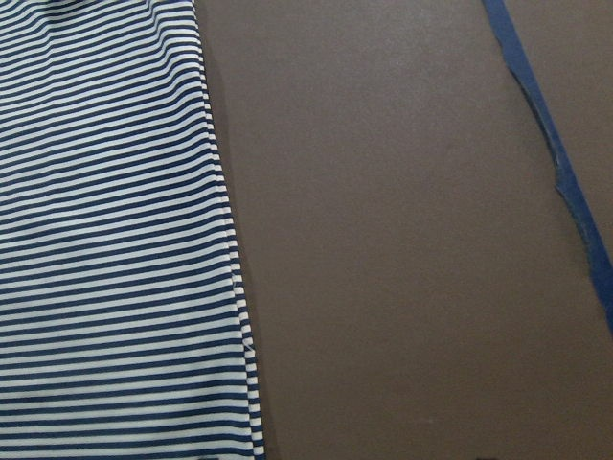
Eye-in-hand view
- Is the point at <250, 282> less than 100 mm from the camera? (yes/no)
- No
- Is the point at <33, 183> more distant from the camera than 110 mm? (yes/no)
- Yes
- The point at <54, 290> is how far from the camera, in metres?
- ~0.253 m
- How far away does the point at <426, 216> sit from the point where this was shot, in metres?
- ~0.215 m
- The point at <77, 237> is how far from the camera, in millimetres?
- ~256 mm
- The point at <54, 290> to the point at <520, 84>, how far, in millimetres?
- ~273 mm
